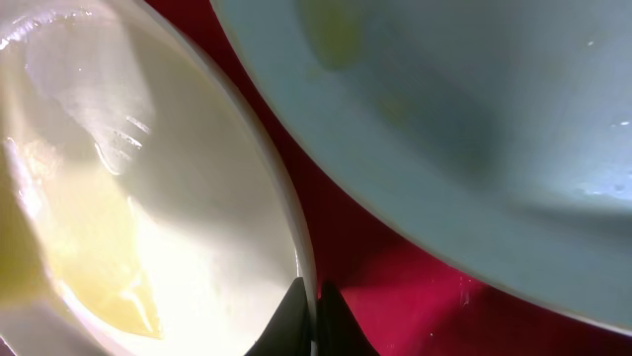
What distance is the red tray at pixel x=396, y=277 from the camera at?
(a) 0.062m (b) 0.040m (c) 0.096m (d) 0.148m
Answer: c
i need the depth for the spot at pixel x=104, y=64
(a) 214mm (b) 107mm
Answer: b
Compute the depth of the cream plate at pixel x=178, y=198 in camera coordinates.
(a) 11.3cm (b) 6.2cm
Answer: a
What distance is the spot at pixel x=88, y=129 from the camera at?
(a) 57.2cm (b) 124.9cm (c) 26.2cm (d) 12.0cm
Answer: d
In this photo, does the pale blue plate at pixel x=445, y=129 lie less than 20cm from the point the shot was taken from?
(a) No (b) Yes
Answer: b
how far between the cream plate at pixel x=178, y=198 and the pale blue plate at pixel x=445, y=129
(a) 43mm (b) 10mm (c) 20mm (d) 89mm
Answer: d
